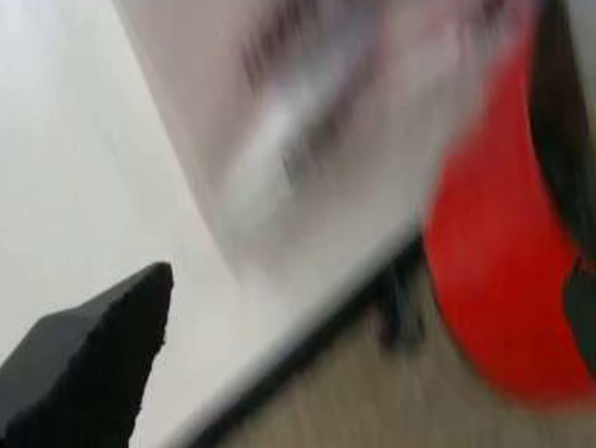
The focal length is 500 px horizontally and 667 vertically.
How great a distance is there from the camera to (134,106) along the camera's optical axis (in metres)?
0.346

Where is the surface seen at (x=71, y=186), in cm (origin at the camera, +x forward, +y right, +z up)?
(34.9, -15.3, 1.8)

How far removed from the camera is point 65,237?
36.0 cm

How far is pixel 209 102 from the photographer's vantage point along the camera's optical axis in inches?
12.39

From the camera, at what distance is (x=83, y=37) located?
32.0cm

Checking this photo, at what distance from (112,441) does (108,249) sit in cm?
29.8

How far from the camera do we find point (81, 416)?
0.280 ft

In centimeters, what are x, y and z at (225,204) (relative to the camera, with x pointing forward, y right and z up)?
(34.7, -4.9, 0.9)

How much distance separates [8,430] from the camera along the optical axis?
0.234 ft

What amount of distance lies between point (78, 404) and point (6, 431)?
1.5 cm

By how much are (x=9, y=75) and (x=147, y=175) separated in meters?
0.094

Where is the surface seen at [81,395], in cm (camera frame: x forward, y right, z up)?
(8.6, -3.7, -2.2)

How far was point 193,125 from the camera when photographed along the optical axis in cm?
31.4

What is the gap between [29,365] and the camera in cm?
8.4

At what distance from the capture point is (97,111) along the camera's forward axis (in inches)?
13.33

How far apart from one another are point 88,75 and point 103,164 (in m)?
0.046
